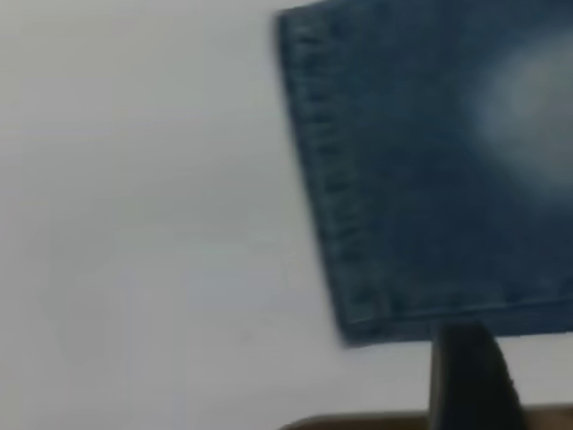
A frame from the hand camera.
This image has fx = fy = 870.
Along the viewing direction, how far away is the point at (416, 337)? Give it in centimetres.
The camera is 40 centimetres from the point at (416, 337).
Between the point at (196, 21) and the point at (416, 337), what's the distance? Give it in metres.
0.20 metres or so.
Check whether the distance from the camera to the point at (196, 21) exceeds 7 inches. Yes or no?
yes
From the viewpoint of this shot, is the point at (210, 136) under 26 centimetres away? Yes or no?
no
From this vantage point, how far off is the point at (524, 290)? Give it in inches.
About 16 inches.
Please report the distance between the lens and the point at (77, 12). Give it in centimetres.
47 centimetres.
